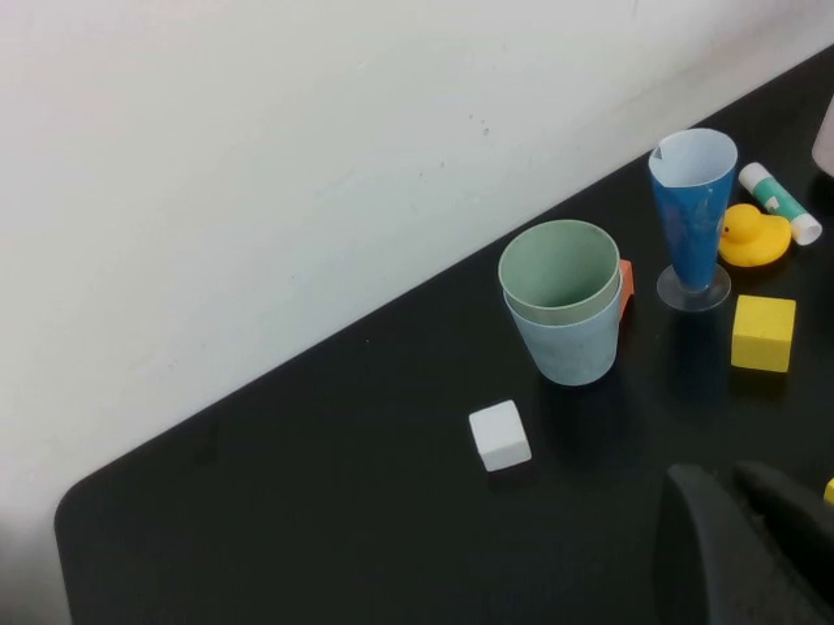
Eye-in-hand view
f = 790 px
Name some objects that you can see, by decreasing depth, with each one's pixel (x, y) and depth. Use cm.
glue stick: [755, 179], 65.5 cm
yellow rubber duck: [749, 237], 60.7 cm
orange block: [626, 267], 60.3 cm
green plastic cup: [557, 272], 57.5 cm
white cube: [498, 431], 54.9 cm
light blue cup: [576, 354], 54.7 cm
yellow cube: [762, 332], 53.1 cm

